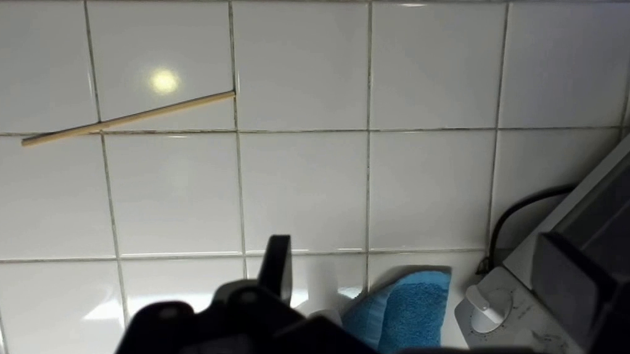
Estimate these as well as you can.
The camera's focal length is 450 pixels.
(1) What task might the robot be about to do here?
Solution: Unclear, perhaps picking something up
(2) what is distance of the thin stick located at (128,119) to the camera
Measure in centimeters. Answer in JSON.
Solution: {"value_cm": 38.3}
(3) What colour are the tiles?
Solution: White
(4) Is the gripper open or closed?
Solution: Can't tell for sure from this view
